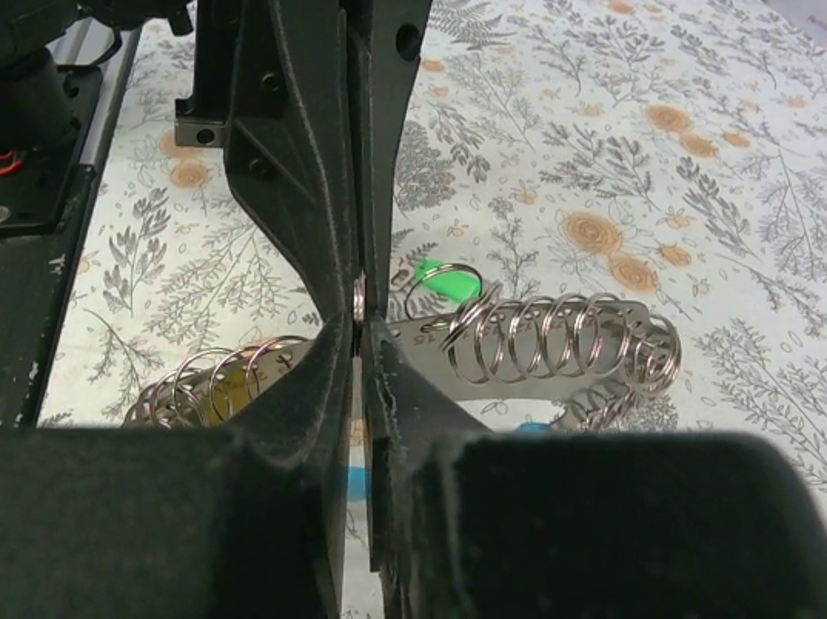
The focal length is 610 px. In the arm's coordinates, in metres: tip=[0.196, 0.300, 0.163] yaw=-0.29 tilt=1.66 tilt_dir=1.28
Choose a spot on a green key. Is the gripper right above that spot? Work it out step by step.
Green key: at (458, 287)
Where the gripper would land: (341, 555)
Offset right in the image ≈ 0.066 m
Offset up in the image ≈ 0.153 m
Image right, in the arm's axes = (cos(yaw), sin(yaw)) = (cos(-0.29), sin(-0.29)) = (0.958, -0.286)
Image up, in the arm's axes = (-sin(yaw), cos(yaw)) = (0.286, 0.958)
Move = offset right * image right + offset up * image up = 0.066 * (0.958, -0.286) + 0.153 * (0.286, 0.958) = (0.107, 0.128) m
Goal = tip + move = (0.196, 0.300) + (0.107, 0.128) = (0.303, 0.428) m
Distance to move = sqrt(0.107^2 + 0.128^2) = 0.167 m
Lined up (within 0.02 m)? 0.167 >= 0.02, so no
